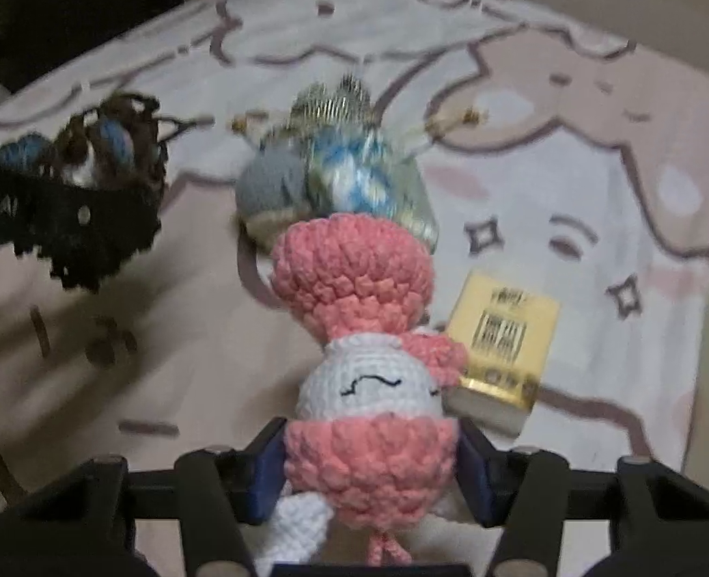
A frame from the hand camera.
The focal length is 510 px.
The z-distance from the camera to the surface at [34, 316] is 261 mm.
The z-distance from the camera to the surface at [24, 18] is 862 mm.
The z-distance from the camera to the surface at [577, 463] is 218 mm.
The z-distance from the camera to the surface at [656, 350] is 254 mm.
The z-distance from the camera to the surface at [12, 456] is 209 mm.
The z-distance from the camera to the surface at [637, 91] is 438 mm.
